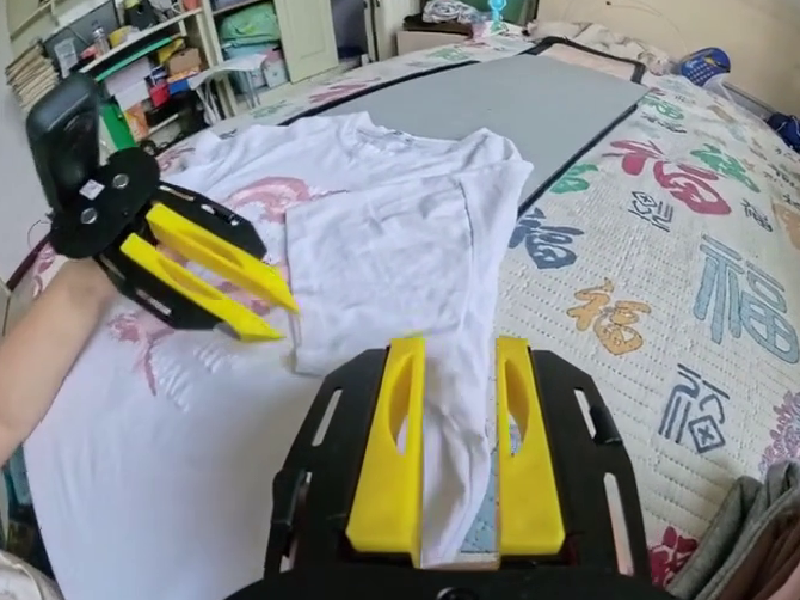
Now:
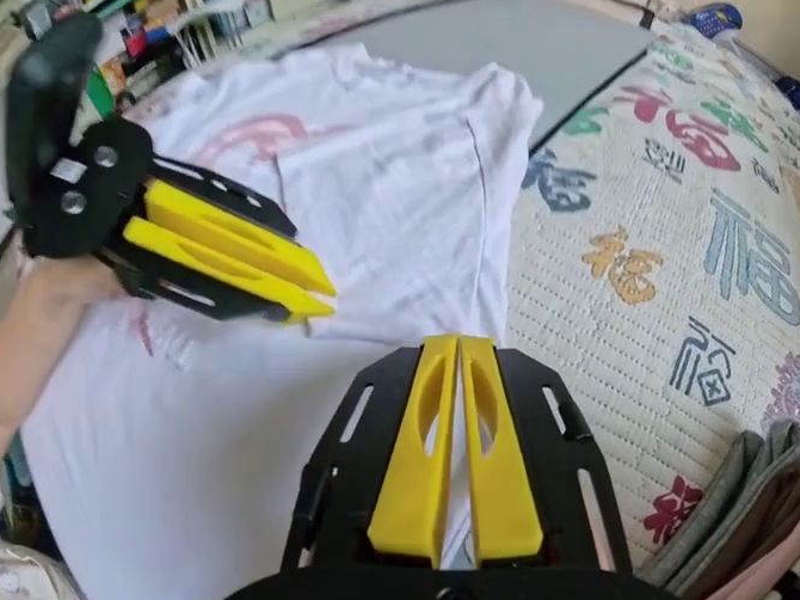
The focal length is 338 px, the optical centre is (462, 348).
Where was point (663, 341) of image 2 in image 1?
[651, 390]
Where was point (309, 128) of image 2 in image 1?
[313, 191]
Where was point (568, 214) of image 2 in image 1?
[554, 270]
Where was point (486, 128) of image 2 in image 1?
[477, 189]
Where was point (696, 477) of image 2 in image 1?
[689, 527]
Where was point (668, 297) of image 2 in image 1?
[655, 345]
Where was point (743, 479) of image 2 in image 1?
[740, 526]
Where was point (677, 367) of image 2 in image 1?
[666, 416]
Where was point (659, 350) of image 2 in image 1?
[647, 400]
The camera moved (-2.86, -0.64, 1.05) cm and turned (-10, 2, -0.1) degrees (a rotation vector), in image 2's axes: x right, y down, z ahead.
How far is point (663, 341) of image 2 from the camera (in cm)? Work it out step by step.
Match in image 1: (651, 390)
Lens distortion: too large to triangulate
Depth by eye ≈ 35.2 cm
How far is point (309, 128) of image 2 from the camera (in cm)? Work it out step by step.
Match in image 1: (313, 191)
Lens distortion: too large to triangulate
Depth by eye ≈ 44.0 cm
